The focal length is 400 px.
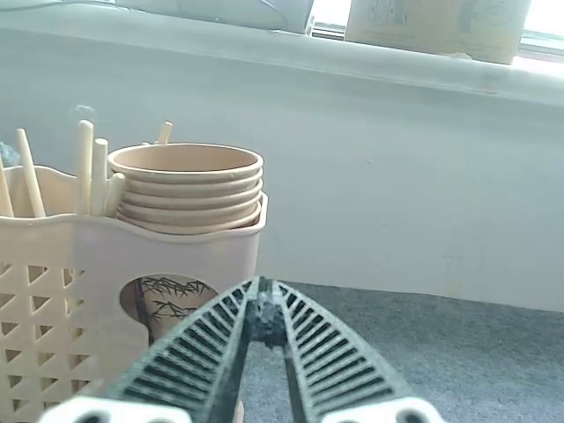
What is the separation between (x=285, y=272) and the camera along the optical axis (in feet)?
1.59

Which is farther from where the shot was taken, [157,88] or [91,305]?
[157,88]

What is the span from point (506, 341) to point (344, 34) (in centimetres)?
37.0

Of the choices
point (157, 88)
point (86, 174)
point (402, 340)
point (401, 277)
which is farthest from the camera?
point (401, 277)

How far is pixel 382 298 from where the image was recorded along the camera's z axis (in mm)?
469

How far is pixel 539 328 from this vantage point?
17.55 inches

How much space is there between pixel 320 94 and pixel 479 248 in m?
0.26

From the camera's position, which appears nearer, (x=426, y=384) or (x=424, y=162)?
(x=426, y=384)

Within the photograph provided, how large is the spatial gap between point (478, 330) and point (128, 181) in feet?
1.30

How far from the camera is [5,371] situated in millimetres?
195

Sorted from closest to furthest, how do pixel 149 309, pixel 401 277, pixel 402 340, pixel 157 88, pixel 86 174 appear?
pixel 86 174 < pixel 149 309 < pixel 402 340 < pixel 157 88 < pixel 401 277

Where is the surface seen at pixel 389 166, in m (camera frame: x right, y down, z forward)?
(0.110, -0.050, 0.443)

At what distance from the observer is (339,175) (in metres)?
0.45

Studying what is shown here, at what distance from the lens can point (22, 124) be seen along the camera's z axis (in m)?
0.44

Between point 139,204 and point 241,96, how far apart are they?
282mm

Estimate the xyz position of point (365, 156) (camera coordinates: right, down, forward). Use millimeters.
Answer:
(82, -62, 441)

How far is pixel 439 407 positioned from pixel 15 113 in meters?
0.51

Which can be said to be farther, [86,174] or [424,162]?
[424,162]

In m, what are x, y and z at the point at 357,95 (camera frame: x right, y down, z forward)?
(0.069, -0.123, 0.420)

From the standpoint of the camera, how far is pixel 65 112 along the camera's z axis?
437 mm

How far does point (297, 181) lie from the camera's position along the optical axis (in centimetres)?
45.2

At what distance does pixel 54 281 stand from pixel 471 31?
422mm

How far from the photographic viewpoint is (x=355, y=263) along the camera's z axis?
18.90 inches
